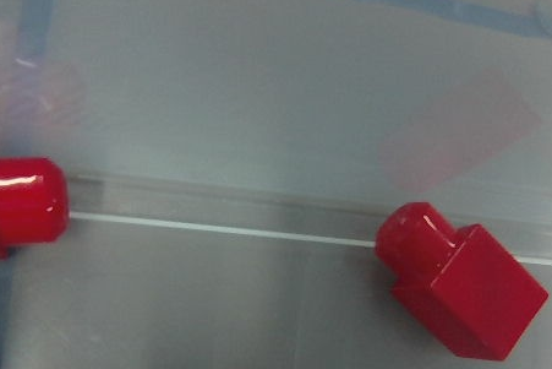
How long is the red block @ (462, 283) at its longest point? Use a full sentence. At its longest, the red block @ (462, 283) measures roughly 0.060 m.
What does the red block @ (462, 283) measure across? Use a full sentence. The physical width of the red block @ (462, 283) comes out to 0.039 m.
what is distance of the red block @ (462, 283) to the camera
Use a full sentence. The distance from the camera to the red block @ (462, 283) is 0.190 m.
